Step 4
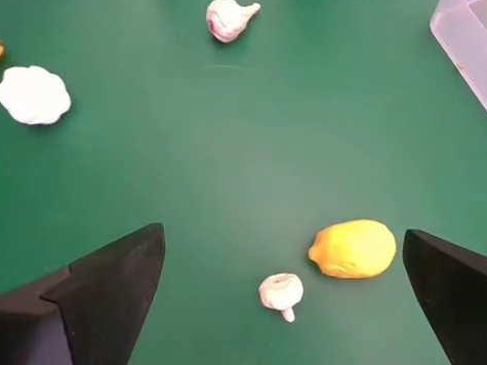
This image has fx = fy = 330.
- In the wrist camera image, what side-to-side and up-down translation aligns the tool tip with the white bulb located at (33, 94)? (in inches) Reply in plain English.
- To center the white bulb located at (33, 94) on the tool axis, the gripper moves 8.8 inches left and 1.0 inches up.
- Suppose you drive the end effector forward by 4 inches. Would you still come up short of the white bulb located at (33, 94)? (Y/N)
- Y
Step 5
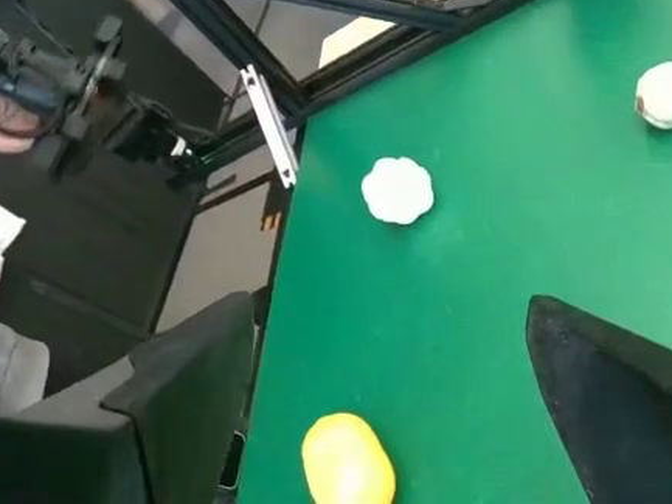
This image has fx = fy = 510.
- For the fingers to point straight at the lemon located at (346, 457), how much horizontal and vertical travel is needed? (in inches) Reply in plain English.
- The end effector points straight at the lemon located at (346, 457) after shifting 0.4 inches left and 7.1 inches down.
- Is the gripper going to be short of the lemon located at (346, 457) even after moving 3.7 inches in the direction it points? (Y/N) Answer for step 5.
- Y
